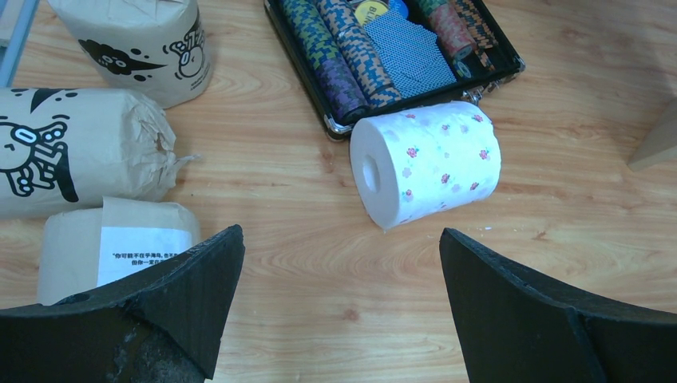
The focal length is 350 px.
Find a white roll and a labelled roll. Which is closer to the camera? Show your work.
White roll: pixel (424, 149), depth ≈ 30.8 cm
Labelled roll: pixel (108, 241), depth ≈ 22.0 cm
Compare the depths: 22.0 < 30.8
Closer: labelled roll
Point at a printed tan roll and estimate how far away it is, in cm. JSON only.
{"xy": [140, 36], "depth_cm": 27.8}
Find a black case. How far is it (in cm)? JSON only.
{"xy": [469, 89], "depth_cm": 43.2}
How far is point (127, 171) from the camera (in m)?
0.258
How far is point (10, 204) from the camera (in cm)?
24.8
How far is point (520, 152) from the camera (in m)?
0.467
